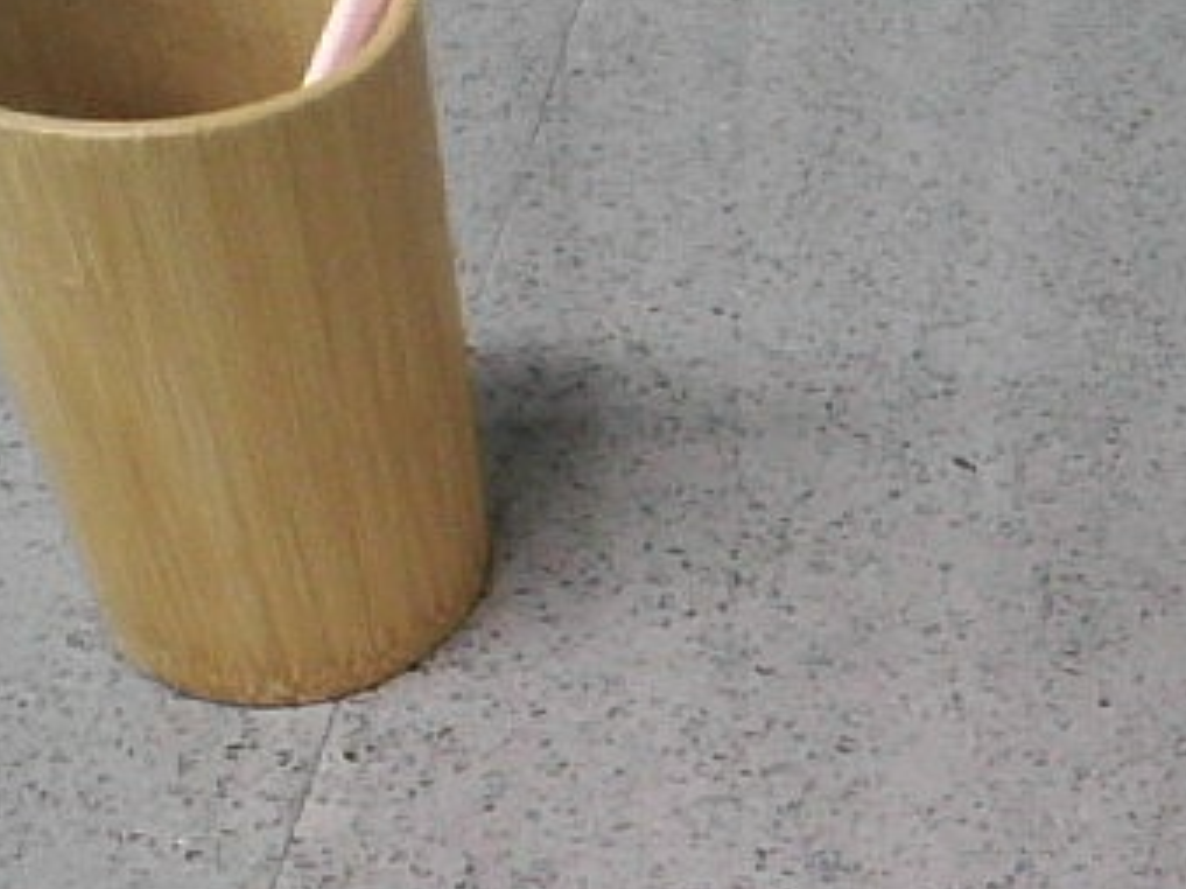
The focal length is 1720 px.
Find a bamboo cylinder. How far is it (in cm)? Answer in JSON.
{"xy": [201, 243], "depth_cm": 26.5}
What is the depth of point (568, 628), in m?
0.364
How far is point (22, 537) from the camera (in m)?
0.375
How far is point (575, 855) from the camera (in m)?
0.327
